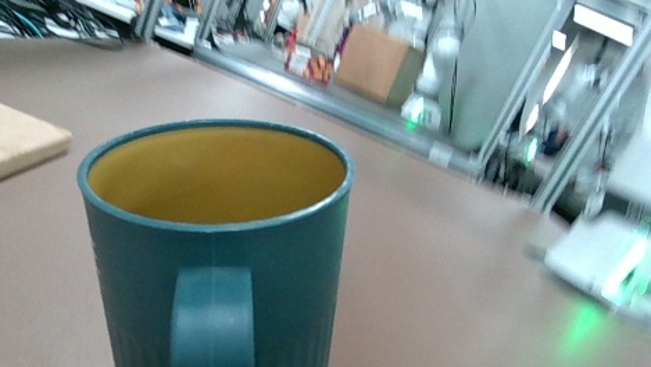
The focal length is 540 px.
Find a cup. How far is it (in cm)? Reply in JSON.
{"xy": [208, 211], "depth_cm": 17.8}
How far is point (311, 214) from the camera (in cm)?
12.4
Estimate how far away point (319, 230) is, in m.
0.128
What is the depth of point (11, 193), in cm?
39.2
